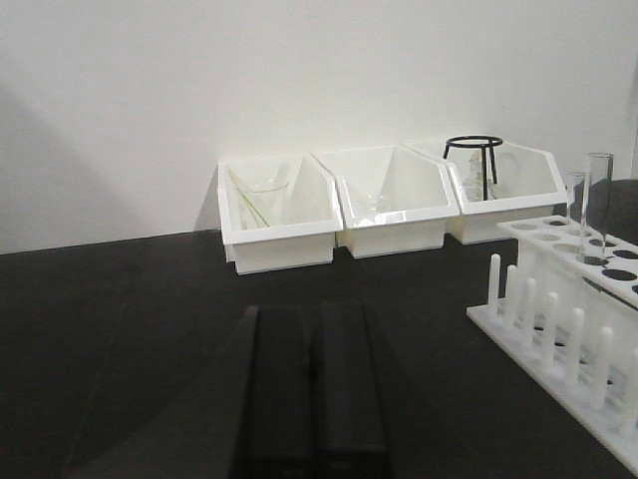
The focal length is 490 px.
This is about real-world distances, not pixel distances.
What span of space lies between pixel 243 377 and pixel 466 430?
32.8 cm

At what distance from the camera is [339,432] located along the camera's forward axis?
0.243ft

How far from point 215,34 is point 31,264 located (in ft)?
1.45

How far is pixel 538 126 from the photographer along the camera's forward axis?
0.89 metres

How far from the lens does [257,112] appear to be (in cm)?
79.7

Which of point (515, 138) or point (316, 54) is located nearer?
point (316, 54)

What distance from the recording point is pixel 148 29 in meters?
0.73

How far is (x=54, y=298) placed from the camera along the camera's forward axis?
0.62 metres

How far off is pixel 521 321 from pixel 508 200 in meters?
0.25

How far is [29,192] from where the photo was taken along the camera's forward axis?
771 millimetres

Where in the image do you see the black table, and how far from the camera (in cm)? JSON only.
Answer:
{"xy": [121, 330], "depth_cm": 53.4}

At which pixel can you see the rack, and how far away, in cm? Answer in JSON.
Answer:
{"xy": [573, 330], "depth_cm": 37.5}

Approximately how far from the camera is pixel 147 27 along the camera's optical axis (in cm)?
73.2

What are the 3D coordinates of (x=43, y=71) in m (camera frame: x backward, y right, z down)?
(-0.726, -0.387, -0.215)

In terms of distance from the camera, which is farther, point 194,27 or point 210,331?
point 194,27

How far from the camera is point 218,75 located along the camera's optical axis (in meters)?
0.77

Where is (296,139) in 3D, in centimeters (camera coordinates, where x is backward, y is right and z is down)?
(-82.2, -1.9, -13.2)

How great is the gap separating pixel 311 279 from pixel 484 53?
0.51m

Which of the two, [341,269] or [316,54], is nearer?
[341,269]
